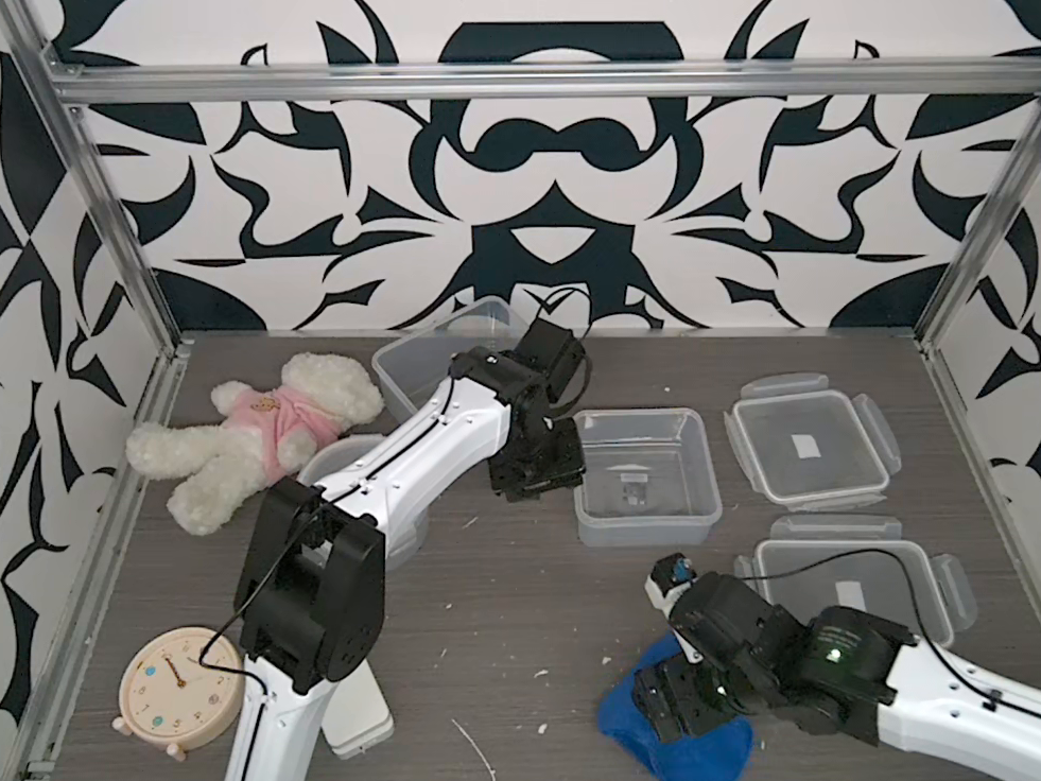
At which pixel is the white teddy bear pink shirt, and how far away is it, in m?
(261, 436), 0.994 m
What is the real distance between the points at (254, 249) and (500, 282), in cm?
35.6
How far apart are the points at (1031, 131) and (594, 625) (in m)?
0.815
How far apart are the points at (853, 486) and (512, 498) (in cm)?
47.9
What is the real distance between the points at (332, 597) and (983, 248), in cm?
103.2
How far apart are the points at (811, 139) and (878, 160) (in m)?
0.096
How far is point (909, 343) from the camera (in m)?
1.247
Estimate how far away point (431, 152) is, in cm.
103.9
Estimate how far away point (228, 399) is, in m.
1.073
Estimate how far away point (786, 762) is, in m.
0.830
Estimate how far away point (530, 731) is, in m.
0.861
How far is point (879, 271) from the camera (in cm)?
119.5
